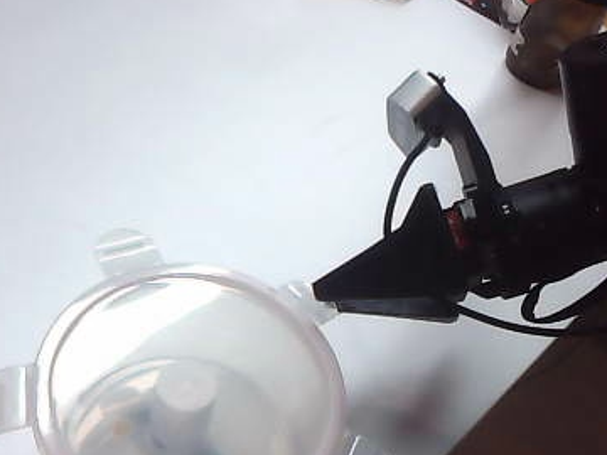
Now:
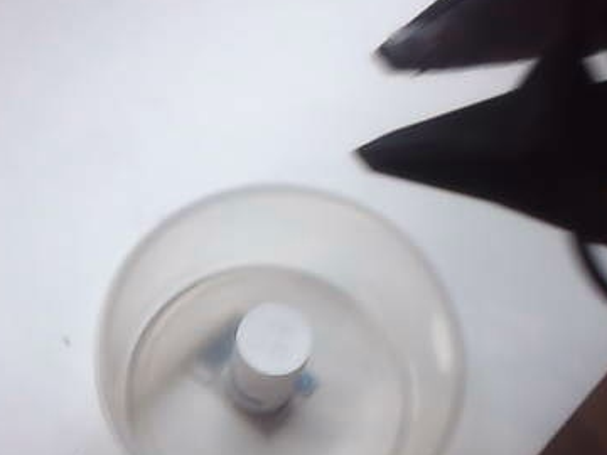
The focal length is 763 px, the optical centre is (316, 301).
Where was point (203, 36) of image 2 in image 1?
[126, 187]
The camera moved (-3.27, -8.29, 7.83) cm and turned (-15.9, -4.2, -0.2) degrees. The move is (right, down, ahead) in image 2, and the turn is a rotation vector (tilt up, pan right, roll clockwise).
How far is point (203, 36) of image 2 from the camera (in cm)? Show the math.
Same point in image 1: (126, 187)
Lens distortion: small
With the camera's turn undone = (126, 187) rotated by (15.9, 4.2, 0.2) degrees = (172, -42)
Disparity in y = -42 − 36 = -78 px
Pixels from centre = -42 − 301 = -343 px
Depth = (focal length × move down − pixels from centre × move ahead) / disparity = (763 × (-8.29) − (-343) × 7.83) / (-78) = (-6325.27 − (-2685.69)) / (-78) = -3639.58 / (-78) = 46.7 cm
